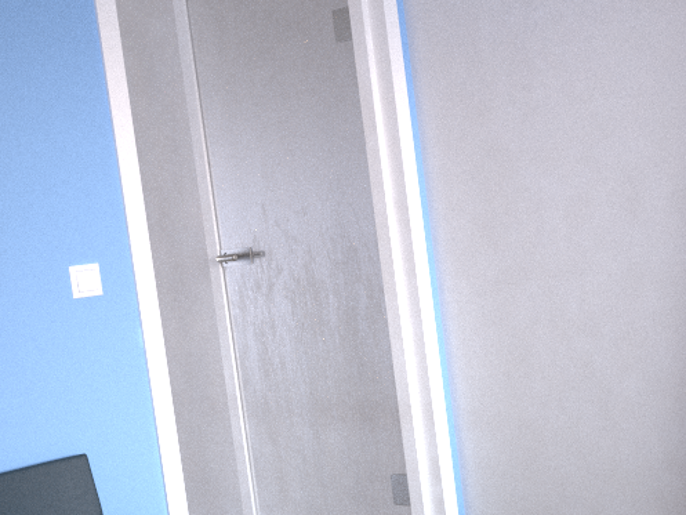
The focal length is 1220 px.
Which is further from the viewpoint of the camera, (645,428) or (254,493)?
(254,493)

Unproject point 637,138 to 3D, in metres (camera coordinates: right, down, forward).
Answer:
(0.79, -0.32, 3.25)

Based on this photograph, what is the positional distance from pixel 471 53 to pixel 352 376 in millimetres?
1135

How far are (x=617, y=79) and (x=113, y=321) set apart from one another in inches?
57.9

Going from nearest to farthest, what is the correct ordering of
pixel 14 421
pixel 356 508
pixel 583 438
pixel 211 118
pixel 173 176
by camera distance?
pixel 14 421 < pixel 583 438 < pixel 356 508 < pixel 211 118 < pixel 173 176

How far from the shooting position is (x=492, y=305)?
3.72 metres

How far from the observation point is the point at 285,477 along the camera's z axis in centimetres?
438

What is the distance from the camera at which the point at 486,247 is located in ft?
12.2

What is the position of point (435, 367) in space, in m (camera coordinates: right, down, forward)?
(0.29, 0.35, 3.86)

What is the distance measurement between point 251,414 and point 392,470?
0.71 meters

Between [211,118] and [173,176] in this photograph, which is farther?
[173,176]

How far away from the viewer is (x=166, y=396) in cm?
323

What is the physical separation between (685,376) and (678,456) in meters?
0.23

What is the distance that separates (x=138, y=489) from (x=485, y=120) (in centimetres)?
147

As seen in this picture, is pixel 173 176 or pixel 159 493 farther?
pixel 173 176

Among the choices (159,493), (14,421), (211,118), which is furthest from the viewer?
(211,118)

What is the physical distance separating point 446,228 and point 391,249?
0.19 meters

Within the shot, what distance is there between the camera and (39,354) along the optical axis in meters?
3.04

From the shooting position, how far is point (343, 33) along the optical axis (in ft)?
12.9

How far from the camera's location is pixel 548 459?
3609 millimetres

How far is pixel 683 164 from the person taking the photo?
3143 mm

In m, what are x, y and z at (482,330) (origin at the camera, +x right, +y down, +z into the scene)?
(0.43, 0.23, 3.77)

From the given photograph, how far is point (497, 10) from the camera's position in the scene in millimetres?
3587
